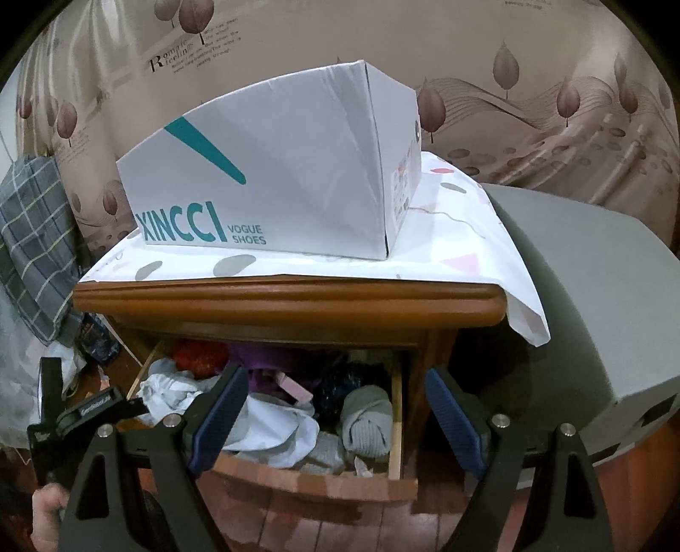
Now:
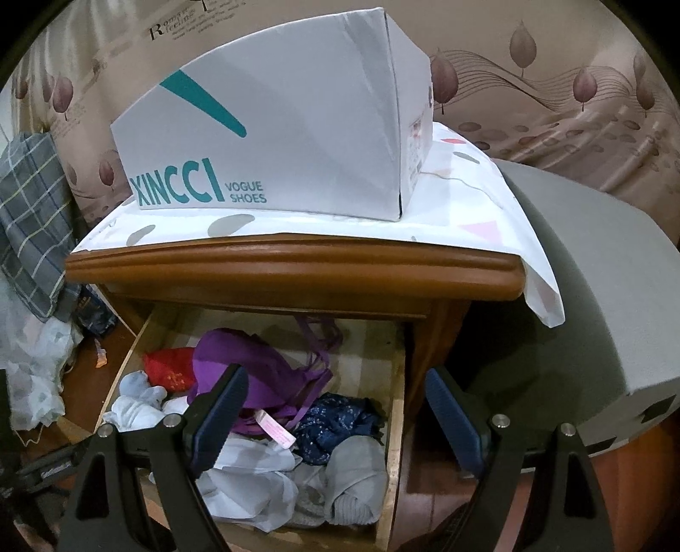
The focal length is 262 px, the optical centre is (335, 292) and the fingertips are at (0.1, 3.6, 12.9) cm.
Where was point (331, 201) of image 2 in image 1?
[324, 243]
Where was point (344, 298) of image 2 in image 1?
[341, 331]
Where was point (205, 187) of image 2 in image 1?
[208, 228]
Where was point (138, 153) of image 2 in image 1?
[144, 193]
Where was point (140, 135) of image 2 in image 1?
[147, 176]
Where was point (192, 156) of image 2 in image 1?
[196, 199]
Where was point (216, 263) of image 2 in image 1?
[221, 300]
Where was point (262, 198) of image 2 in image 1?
[262, 240]
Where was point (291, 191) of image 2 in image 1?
[288, 235]
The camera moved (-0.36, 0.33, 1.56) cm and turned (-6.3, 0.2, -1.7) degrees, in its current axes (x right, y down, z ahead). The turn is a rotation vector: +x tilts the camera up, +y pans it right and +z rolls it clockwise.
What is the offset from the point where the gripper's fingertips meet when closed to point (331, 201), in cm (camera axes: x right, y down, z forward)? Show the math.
Same point in image 1: (324, 243)
Lens distortion: too large to triangulate
Depth ≈ 13.5 cm
Right of the camera ≈ -0.2 cm
Down from the camera ≈ -4.9 cm
Offset = (right, down, depth) - fingertips = (-0.2, -4.9, 13.5) - (0.1, 3.6, 12.9) = (-0.3, -8.5, 0.6) cm
Is that point where the fingertips would close? no
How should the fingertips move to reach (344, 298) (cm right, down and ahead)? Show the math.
Same point in image 1: (341, 331)
Lens distortion: small
Without the rotation = (341, 331) rotated by (6.3, -0.2, 1.7) degrees = (339, 302)
Shift in x = 339 - 344 = -5 px, too small to triangulate
Depth ≈ 18.6 cm
Right of the camera = (x - centre x) · depth / focal length = (344 - 335) · 18.6 / 262 = 0.6 cm
Down from the camera = (y - centre y) · depth / focal length = (298 - 292) · 18.6 / 262 = 0.4 cm
Offset = (right, down, depth) - fingertips = (0.6, 0.4, 18.6) - (0.1, 3.6, 12.9) = (0.5, -3.2, 5.7) cm
Is that point where the fingertips would close? no
